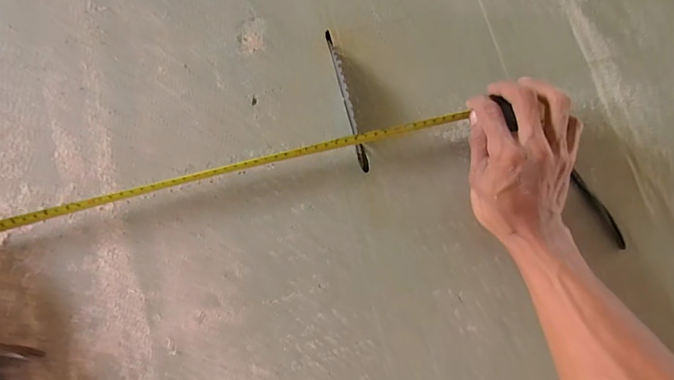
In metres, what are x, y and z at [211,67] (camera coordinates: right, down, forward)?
(-0.132, -0.128, 0.429)

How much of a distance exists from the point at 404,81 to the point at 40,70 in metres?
0.378

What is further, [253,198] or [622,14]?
[622,14]

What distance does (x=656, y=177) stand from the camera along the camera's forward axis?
0.415 m

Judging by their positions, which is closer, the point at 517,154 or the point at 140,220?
the point at 517,154

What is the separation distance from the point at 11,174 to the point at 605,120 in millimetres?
606

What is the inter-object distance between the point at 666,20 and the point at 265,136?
1.498ft

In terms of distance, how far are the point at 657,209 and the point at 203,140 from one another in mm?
462

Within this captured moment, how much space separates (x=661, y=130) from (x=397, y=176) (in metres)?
0.282

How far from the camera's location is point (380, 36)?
440 millimetres

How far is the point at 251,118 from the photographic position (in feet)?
1.375

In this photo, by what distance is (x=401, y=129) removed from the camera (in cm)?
40.4

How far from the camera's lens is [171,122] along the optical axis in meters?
0.416

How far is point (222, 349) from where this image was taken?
0.369m

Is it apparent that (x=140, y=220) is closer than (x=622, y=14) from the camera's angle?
Yes

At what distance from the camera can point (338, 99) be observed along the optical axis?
16.63 inches

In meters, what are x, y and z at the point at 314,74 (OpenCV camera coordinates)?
(-0.024, -0.122, 0.429)

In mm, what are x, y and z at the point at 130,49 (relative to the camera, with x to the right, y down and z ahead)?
(-220, -150, 433)

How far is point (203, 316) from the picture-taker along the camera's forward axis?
14.75 inches

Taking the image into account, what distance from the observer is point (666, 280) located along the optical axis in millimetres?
395

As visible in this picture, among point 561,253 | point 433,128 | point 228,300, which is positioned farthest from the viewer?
point 433,128

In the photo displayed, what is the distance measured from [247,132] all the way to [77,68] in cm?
19.1

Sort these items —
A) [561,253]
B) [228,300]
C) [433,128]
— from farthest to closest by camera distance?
[433,128] > [228,300] > [561,253]
